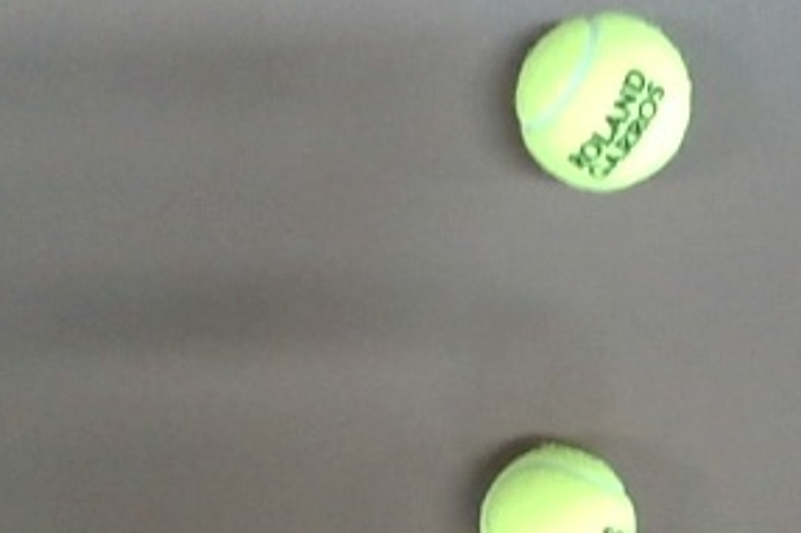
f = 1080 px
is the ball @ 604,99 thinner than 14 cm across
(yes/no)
Yes.
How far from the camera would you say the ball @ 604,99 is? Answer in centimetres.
I'd say 39.8 cm.
